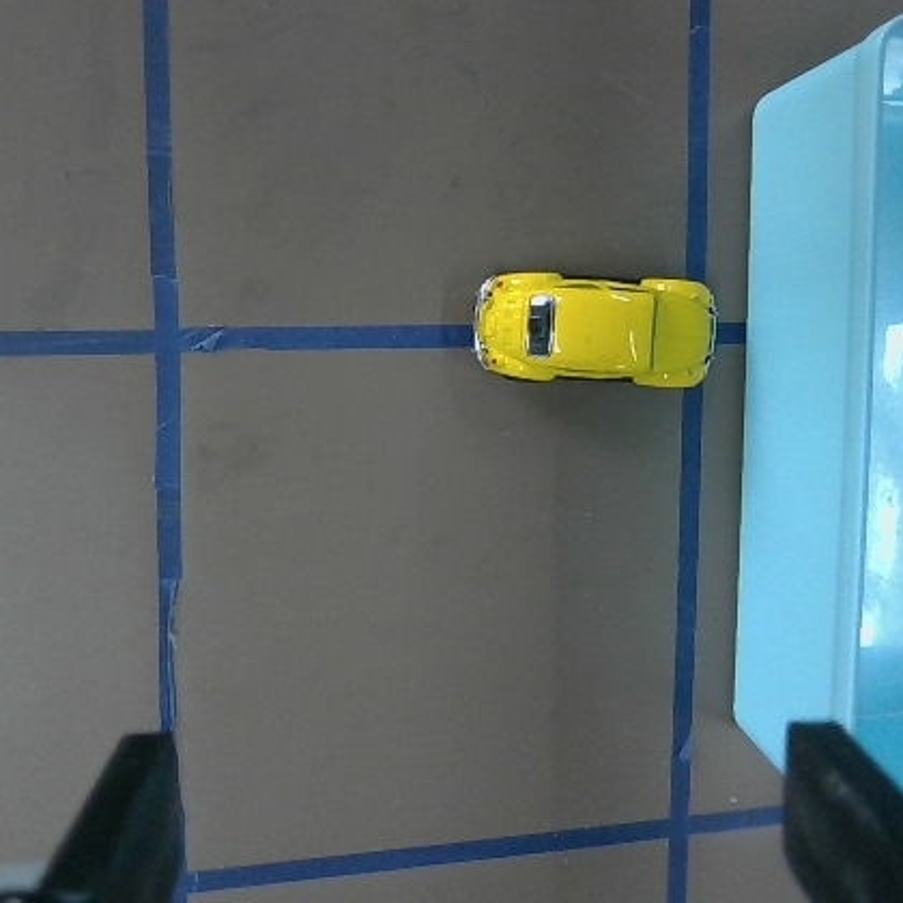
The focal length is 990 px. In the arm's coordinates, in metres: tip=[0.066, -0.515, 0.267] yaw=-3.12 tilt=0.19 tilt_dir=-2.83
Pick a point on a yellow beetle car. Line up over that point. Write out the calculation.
Yellow beetle car: at (547, 323)
Going straight down, the gripper lands at: (313, 498)
Gap right in the picture ≈ 0.094 m
Gap up in the picture ≈ 0.075 m
Picture right, in the arm's axes = (cos(yaw), sin(yaw)) = (cos(-3.12), sin(-3.12)) = (-1.000, -0.022)
Picture up, in the arm's axes = (-sin(yaw), cos(yaw)) = (0.022, -1.000)
Move = gap right × picture right + gap up × picture up = 0.094 × (-1.000, -0.022) + 0.075 × (0.022, -1.000) = (-0.092, -0.077) m
Goal = tip + move = (0.066, -0.515) + (-0.092, -0.077) = (-0.026, -0.592) m
Distance to move = √((-0.092)² + (-0.077)²) = 0.120 m
Lined up before the move (within 0.02 m)? 0.120 ≥ 0.02, so no
